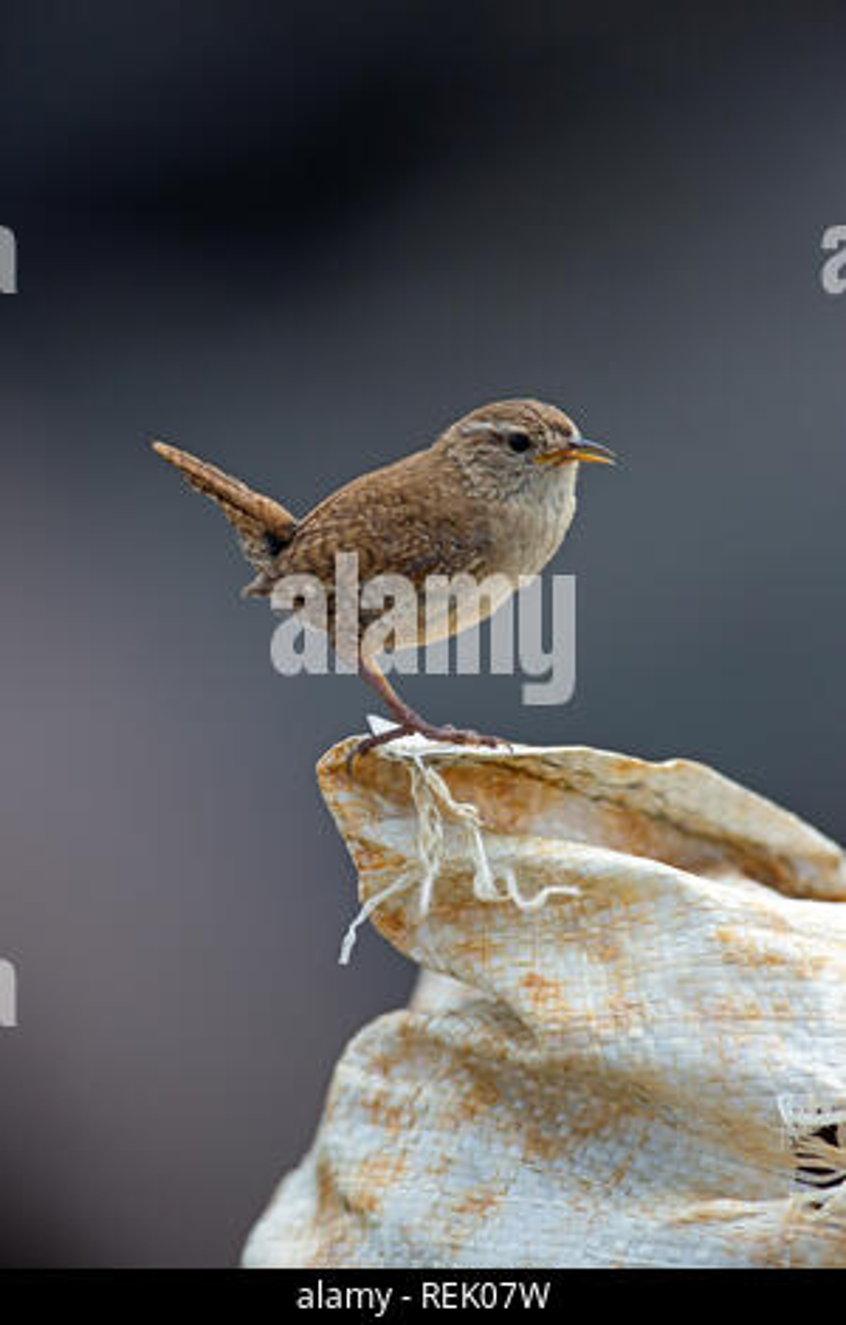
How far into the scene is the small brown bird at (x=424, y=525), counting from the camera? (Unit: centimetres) 37.8 centimetres
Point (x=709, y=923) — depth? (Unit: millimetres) 368 millimetres
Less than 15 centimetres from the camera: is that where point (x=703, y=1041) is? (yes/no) no
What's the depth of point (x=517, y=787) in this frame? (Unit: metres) 0.400 metres
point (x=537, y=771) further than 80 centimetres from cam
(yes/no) no
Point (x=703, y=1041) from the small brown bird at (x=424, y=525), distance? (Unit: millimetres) 110 millimetres
